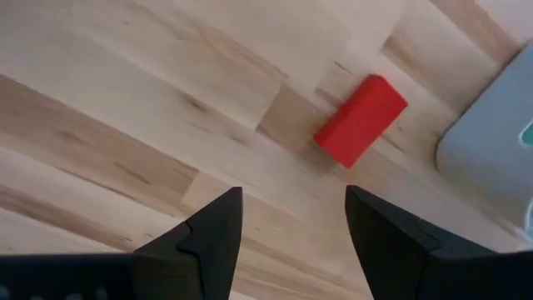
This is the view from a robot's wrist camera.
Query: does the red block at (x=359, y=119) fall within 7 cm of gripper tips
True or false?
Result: false
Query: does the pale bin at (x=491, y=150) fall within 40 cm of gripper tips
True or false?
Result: true
